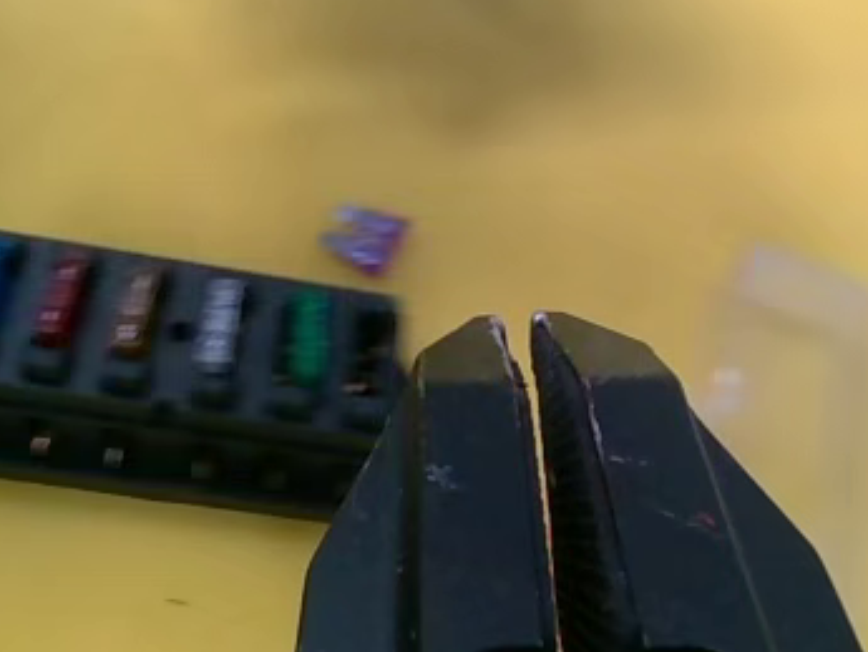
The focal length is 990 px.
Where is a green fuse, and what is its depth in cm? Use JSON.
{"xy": [313, 305], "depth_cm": 19.2}
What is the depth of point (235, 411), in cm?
18.0
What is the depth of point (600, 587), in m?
0.064
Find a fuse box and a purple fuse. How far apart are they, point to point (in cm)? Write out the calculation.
Fuse box: pixel (84, 366), depth ≈ 17.9 cm
Purple fuse: pixel (368, 235), depth ≈ 23.5 cm
Offset in the image plane ≈ 5.4 cm
Depth offset = 23.5 - 17.9 = 5.6 cm
Total distance = sqrt(offset in the image plane^2 + depth offset^2) = sqrt(5.4^2 + 5.6^2) = 7.8 cm
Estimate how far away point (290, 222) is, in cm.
23.5
